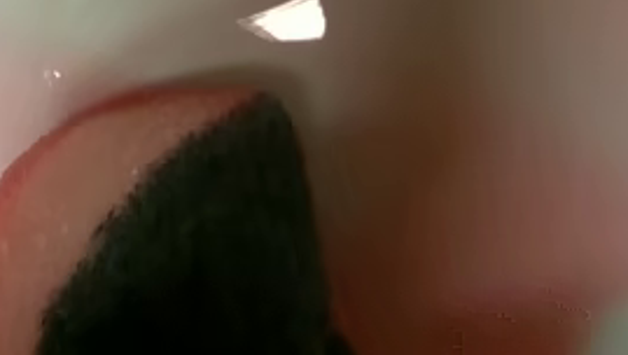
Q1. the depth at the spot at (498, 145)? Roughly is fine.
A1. 4 inches

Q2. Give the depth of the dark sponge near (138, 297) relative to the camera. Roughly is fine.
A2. 4 inches

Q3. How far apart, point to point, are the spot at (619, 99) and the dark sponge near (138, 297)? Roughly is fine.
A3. 3 inches

